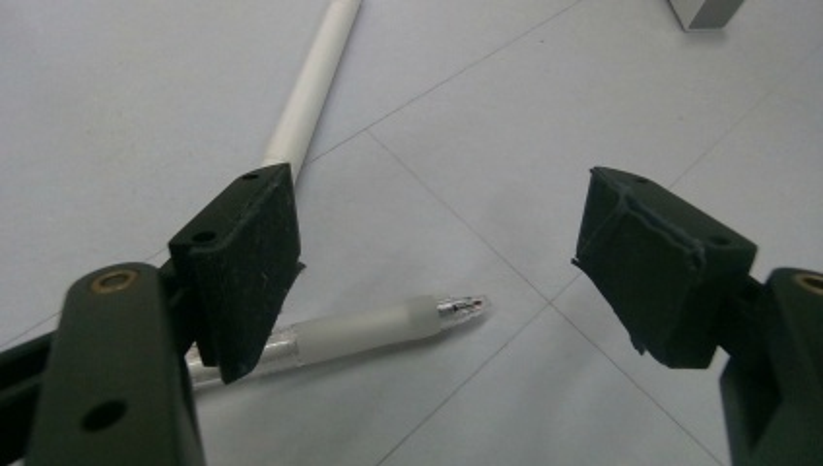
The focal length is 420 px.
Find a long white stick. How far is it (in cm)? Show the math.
Location: (290, 140)
Opposite edges: (297, 79), (326, 90)
Size in pixels = √((326 − 297)² + (90 − 79)²) = 31 px
Actual size ≈ 1.2 cm
Depth = focal length × actual size ÷ size in pixels = 420 × 1.2 ÷ 31 = 16.3 cm
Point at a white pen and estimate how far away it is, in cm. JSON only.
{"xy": [325, 338], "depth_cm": 11.4}
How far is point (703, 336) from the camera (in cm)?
7.4
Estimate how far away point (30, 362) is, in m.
0.063
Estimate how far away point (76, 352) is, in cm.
5.6
